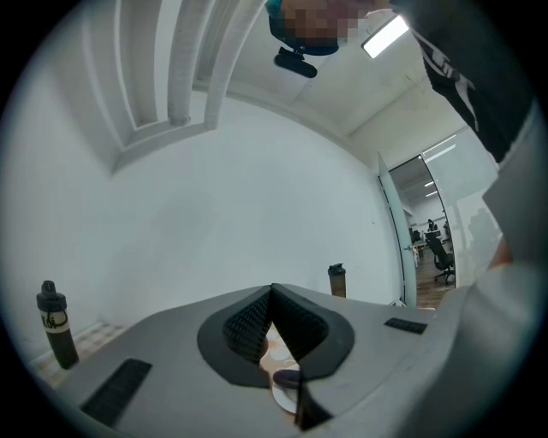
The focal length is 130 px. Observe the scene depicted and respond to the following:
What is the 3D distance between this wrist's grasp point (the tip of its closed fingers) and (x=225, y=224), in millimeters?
515

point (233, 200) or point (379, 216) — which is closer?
point (233, 200)

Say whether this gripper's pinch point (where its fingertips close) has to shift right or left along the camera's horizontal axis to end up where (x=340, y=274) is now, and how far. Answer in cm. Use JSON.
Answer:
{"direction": "right", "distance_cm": 30.1}

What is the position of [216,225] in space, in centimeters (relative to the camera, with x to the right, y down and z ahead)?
(-25.7, 3.1, 55.2)

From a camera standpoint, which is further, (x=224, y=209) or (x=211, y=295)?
(x=224, y=209)

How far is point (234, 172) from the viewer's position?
65.5 centimetres

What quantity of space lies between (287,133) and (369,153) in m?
1.698

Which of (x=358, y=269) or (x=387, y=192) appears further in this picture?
(x=387, y=192)

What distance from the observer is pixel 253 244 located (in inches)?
23.96

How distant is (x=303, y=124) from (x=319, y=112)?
772mm

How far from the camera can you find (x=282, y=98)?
49.45 inches

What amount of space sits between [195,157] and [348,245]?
1170 mm

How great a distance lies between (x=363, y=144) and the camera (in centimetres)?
174.4

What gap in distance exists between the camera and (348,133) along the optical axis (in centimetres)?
189.1

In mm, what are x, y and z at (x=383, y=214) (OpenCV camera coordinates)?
(1496, -58, 1454)

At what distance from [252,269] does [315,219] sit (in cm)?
50.8

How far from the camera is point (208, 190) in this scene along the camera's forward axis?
57.2cm

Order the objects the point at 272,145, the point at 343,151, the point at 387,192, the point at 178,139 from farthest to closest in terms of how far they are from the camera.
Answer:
the point at 387,192 > the point at 343,151 > the point at 272,145 > the point at 178,139

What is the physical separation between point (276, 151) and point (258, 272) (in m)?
0.767

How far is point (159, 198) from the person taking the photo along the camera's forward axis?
460 mm

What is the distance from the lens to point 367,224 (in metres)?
1.153

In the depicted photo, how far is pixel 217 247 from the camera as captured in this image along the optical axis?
0.533 m

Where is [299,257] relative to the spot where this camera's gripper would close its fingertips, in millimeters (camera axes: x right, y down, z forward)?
(136, 163, 590)

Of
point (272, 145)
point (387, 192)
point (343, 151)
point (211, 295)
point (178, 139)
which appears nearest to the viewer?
point (211, 295)

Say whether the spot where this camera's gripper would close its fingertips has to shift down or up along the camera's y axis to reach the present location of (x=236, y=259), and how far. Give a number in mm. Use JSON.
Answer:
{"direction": "down", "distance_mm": 133}

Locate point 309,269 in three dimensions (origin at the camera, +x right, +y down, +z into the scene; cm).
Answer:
(21.0, 30.0, 70.8)

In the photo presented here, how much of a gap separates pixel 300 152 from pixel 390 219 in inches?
71.15
